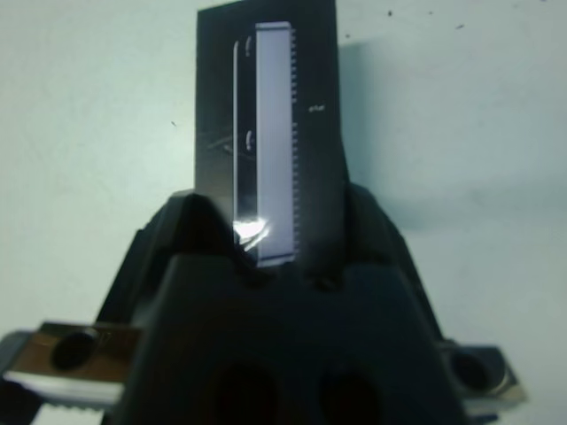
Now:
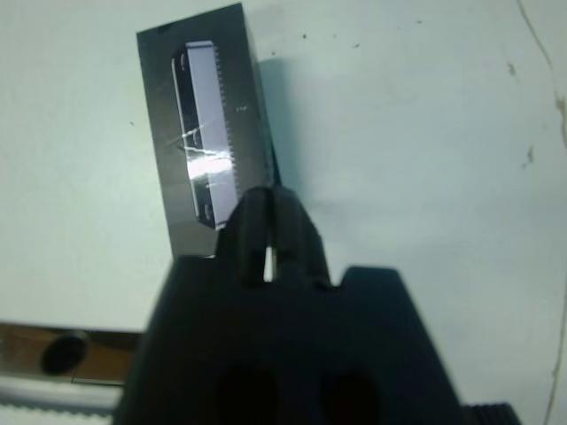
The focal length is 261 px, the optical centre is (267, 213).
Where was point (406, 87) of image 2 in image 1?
[521, 83]
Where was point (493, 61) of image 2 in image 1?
out of view
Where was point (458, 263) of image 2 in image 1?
[562, 306]
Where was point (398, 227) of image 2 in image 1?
[495, 260]
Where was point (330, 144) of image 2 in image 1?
[414, 152]
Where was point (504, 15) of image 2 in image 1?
out of view
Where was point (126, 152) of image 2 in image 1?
[163, 153]
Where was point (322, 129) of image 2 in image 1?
[406, 133]
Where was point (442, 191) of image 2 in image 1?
[556, 219]
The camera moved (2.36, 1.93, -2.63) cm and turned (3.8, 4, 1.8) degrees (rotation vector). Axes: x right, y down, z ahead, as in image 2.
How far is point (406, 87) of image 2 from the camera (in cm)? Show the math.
In image 1: (521, 83)
Lens distortion: too large to triangulate
Depth by eye ≈ 15.1 cm
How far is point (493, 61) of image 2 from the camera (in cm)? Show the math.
In image 1: out of view, so can't triangulate
Depth by eye ≈ 14.2 cm
